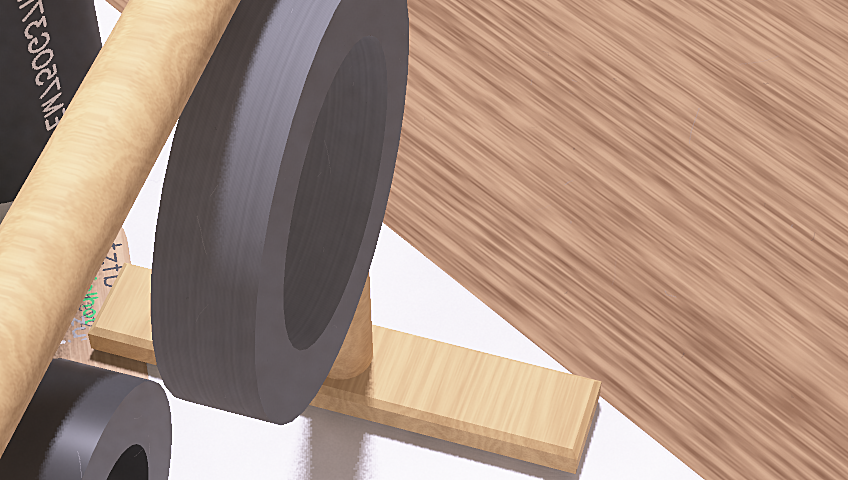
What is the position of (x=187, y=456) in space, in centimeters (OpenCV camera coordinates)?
(-7.3, 6.7, 61.2)

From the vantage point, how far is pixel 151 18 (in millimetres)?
389

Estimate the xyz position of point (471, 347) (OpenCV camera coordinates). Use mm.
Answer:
(15, 35, 637)

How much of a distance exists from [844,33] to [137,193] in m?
1.35

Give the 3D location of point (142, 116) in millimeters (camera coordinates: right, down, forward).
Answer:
(-53, -23, 376)

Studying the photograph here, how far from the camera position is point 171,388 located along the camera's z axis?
17.78 inches

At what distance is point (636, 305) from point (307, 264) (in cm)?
100.0

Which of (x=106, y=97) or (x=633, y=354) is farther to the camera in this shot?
(x=633, y=354)

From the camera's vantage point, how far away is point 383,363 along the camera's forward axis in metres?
0.62

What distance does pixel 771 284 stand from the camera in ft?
4.90

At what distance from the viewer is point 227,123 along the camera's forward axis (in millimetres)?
416

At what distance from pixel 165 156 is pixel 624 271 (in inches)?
33.51

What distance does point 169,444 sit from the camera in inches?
15.84

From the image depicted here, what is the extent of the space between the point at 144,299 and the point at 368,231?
0.15 meters

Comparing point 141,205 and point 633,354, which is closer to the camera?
point 141,205

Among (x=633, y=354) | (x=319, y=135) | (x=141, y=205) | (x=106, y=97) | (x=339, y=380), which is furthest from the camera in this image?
(x=633, y=354)

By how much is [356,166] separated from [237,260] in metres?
0.09

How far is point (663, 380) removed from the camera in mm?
1441

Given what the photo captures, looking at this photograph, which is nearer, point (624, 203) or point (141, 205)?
point (141, 205)

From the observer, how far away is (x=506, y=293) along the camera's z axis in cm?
149.1

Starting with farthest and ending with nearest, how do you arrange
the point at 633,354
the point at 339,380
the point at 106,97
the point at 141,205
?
the point at 633,354 > the point at 141,205 > the point at 339,380 > the point at 106,97

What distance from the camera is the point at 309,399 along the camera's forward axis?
487mm

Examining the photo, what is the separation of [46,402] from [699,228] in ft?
3.93
